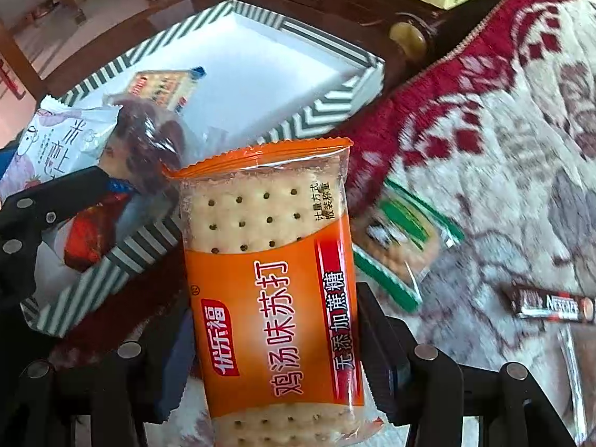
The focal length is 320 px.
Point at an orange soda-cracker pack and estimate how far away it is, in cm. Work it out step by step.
Position in the image: (275, 301)
Opposite edges: (193, 312), (356, 291)
Apparent size = √((356 − 193)² + (312 − 291)²) = 164 px
True size ≈ 5.3 cm
Depth = focal length × true size ÷ apparent size = 320 × 5.3 ÷ 164 = 10.3 cm
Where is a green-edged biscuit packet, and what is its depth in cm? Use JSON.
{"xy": [401, 243], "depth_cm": 16.9}
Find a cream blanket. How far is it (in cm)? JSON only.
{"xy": [543, 122], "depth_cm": 24.6}
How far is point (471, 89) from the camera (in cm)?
28.0
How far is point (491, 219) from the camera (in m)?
0.205
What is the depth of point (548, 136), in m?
0.236
